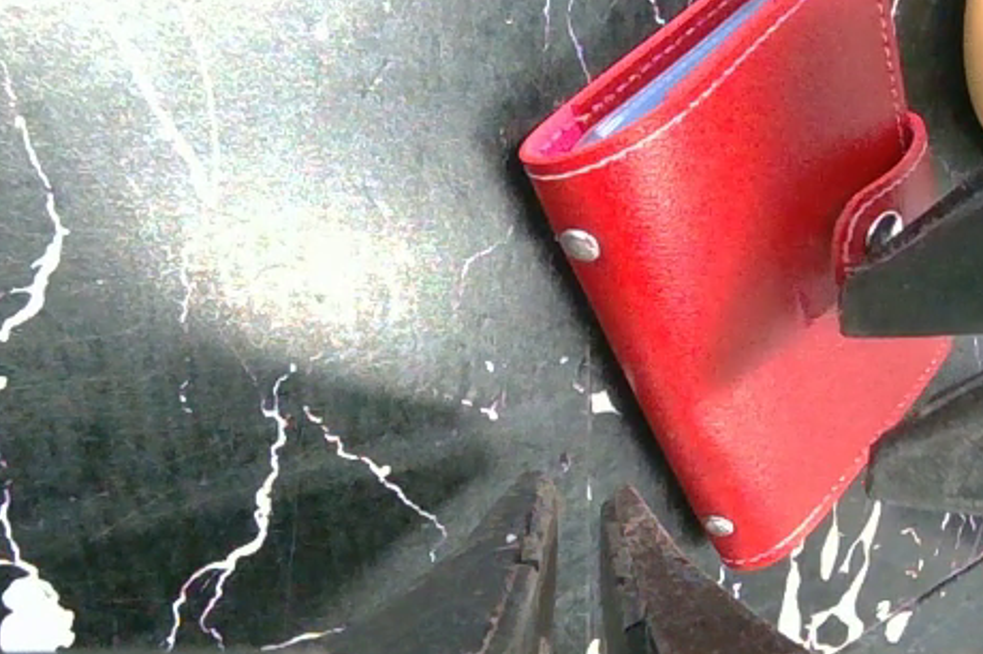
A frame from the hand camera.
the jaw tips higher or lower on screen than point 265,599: Higher.
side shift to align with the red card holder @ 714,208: Right: 2 centimeters.
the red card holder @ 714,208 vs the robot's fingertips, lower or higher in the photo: Higher.
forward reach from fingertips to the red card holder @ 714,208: 4 centimeters.
